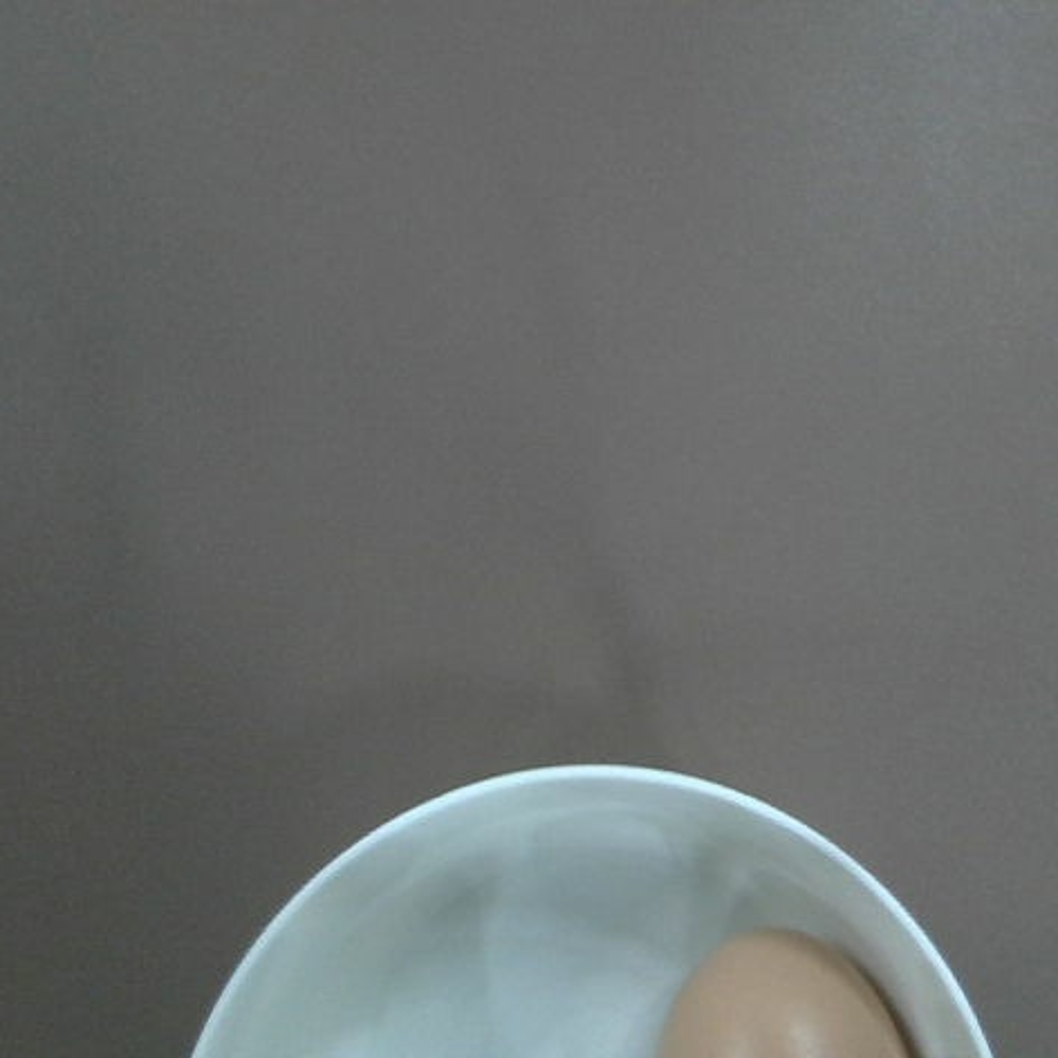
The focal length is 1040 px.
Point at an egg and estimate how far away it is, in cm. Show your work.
Pixel: (774, 1007)
Endpoints: (673, 1003), (884, 1003)
Size in pixels = 884 - 673 = 211 px
Real size ≈ 3.4 cm
Distance = focal length · real size / size in pixels = 1040 · 3.4 / 211 = 16.8 cm
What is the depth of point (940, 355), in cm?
21.1
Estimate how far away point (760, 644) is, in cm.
20.1
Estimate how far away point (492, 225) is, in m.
0.214
